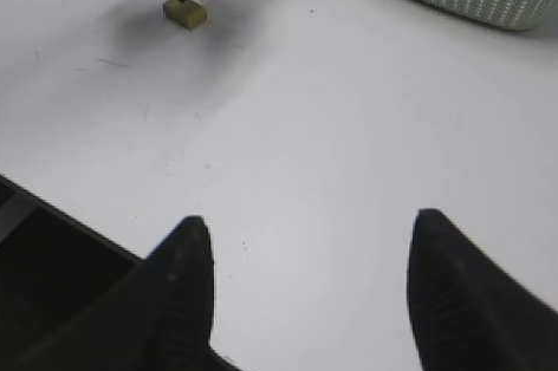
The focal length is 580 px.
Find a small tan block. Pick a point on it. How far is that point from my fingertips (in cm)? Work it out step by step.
Where the fingertips would meet: pixel (313, 259), depth: about 12.1 cm
Small tan block: pixel (189, 14), depth: about 48.5 cm
Forward = object depth - fingertip depth = 48.5 - 12.1 = 36.4 cm
Right of the fingertips: about -10.7 cm
Down from the fingertips: about -12.8 cm
Straight-line distance = sqrt(forward^2 + right^2 + down^2) = sqrt(36.4^2 + (-10.7)^2 + (-12.8)^2) = 40.0 cm
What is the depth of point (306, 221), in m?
0.377
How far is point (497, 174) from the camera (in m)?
0.404
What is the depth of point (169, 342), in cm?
8.9
